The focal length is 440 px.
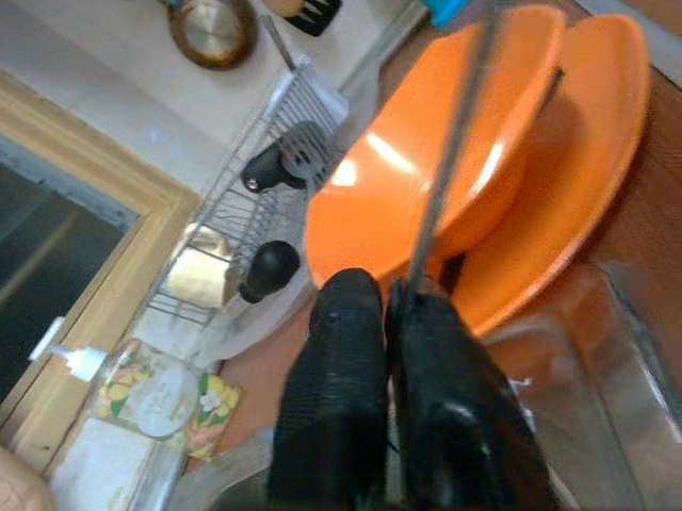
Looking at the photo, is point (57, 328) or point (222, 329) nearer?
point (57, 328)

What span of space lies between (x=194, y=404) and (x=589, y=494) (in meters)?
0.35

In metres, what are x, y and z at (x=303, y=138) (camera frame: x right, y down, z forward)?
(-0.051, -0.151, 0.532)

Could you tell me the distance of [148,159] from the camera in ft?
2.24

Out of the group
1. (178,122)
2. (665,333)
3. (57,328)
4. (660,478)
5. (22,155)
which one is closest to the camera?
(660,478)

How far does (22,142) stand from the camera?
604mm

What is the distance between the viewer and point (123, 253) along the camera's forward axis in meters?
0.63

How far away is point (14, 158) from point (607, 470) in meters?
0.77

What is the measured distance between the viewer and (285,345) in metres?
0.41

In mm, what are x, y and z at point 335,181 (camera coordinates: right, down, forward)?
(-7, -62, 337)

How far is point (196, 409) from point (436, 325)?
0.39 metres

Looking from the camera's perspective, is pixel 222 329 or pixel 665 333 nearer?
pixel 665 333

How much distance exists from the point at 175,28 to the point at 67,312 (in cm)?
43.4

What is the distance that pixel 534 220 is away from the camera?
21.0cm

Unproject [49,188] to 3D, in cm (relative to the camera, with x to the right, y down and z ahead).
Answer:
(-43.8, -10.7, 63.2)

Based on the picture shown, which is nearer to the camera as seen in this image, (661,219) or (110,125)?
(661,219)

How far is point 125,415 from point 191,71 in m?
0.57

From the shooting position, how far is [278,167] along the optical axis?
0.51 meters

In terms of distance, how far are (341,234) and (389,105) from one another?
109 mm

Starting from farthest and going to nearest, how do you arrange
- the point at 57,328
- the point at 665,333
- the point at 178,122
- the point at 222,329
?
the point at 178,122, the point at 222,329, the point at 57,328, the point at 665,333

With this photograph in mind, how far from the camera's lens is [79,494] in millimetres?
418

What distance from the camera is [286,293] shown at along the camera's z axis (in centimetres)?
41.7

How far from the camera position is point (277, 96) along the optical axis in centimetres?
60.7
